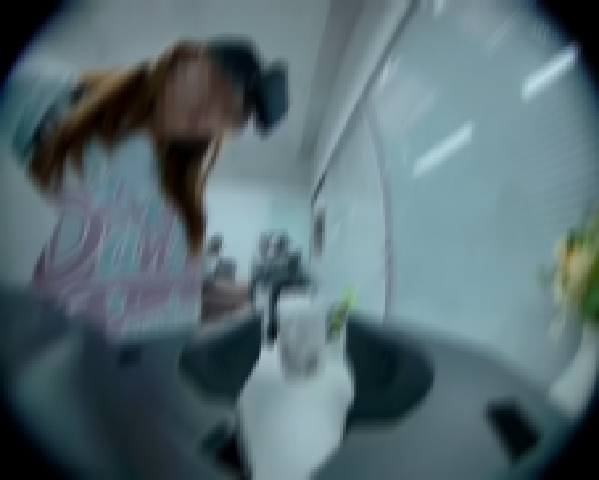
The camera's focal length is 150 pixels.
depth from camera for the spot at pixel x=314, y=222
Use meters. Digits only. 2.7
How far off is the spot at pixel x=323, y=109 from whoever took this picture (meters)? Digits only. 1.8
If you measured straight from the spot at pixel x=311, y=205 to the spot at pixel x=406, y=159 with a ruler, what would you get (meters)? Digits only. 2.3
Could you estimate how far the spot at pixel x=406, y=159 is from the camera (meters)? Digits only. 0.5
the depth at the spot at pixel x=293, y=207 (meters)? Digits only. 2.7
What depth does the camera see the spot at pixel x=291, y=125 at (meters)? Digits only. 2.2
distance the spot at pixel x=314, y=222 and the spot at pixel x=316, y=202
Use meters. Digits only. 0.4
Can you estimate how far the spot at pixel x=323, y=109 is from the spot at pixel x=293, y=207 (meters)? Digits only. 1.7
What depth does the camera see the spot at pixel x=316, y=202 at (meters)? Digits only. 2.6
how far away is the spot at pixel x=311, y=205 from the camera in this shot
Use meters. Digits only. 2.8
